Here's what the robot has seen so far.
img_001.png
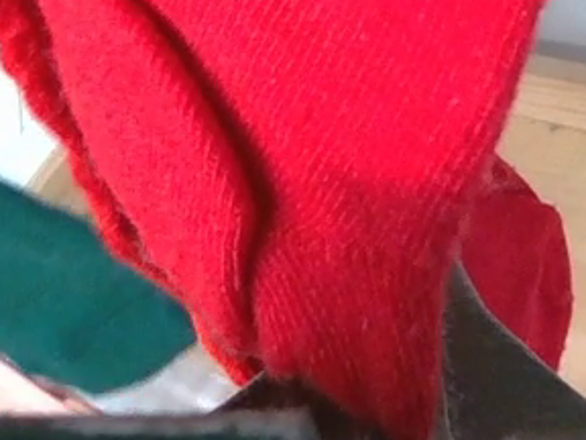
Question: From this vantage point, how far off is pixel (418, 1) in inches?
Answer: About 3.1 inches.

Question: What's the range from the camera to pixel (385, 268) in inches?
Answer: About 3.4 inches.

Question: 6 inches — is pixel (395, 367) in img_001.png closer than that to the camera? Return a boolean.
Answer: True

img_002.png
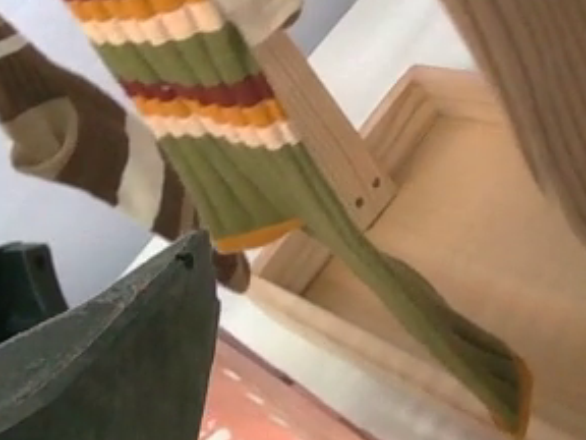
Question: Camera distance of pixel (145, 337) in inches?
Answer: About 4.4 inches.

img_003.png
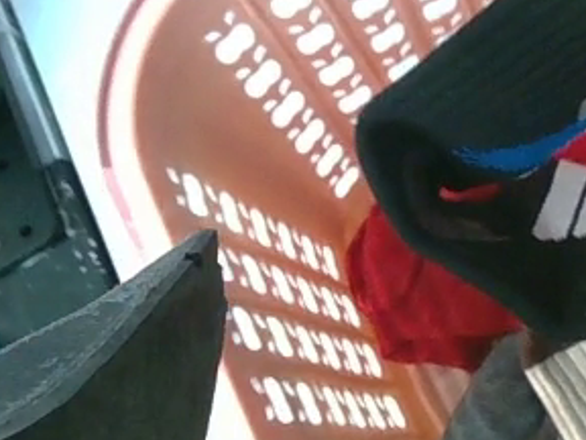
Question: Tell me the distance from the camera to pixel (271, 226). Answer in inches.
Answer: About 12.4 inches.

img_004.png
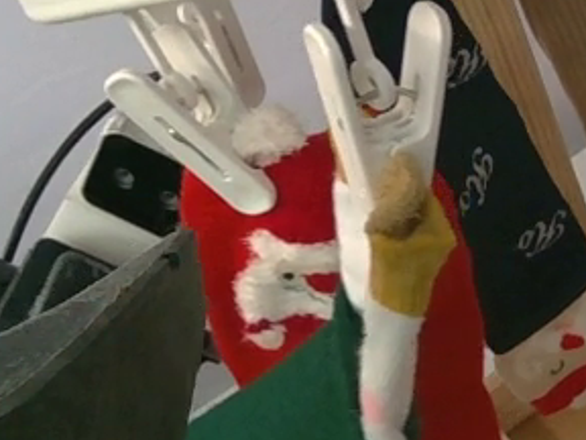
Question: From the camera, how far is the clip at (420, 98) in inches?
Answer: About 7.0 inches.

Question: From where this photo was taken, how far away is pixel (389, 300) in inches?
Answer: About 6.5 inches.

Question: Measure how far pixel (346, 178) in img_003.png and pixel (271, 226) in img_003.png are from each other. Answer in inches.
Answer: About 2.5 inches.

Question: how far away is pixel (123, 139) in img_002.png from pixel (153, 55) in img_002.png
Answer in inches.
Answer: About 4.1 inches.

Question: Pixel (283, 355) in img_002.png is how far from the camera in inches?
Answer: About 27.0 inches.

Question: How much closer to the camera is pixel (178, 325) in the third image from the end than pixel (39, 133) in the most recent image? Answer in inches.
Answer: 27.5 inches.

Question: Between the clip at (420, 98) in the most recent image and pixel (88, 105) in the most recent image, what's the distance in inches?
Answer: About 26.9 inches.

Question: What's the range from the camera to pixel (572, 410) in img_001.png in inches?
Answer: About 3.0 inches.

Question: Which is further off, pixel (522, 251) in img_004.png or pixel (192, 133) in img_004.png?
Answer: Pixel (522, 251) in img_004.png.

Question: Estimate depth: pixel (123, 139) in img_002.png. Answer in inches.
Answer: About 15.5 inches.

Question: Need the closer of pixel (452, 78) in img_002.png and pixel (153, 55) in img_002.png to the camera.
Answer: Pixel (153, 55) in img_002.png.

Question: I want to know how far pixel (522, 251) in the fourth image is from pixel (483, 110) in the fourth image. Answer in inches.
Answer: About 3.3 inches.

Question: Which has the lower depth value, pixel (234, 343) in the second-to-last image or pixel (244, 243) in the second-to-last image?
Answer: Pixel (234, 343) in the second-to-last image.

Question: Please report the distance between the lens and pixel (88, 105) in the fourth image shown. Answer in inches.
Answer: About 32.4 inches.

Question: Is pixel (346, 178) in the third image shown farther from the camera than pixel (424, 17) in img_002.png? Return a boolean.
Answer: False

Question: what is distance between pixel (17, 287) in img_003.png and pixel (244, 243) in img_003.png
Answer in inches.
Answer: About 7.8 inches.

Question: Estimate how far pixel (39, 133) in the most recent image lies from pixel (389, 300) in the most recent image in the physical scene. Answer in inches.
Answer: About 27.8 inches.

